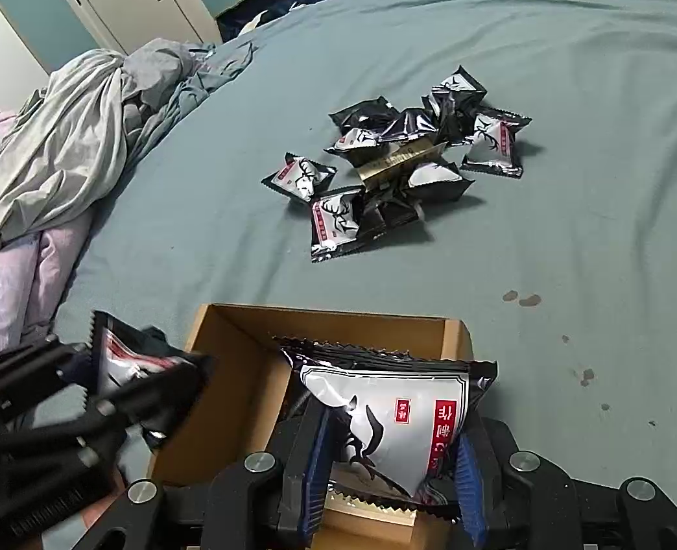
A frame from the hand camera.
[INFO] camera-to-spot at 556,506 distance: 0.056m
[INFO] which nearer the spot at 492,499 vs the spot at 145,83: The spot at 492,499
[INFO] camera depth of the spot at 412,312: 0.284m
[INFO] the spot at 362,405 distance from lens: 0.095m
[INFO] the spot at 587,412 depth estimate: 0.193m
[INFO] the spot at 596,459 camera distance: 0.176m
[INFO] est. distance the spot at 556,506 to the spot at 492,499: 0.013m
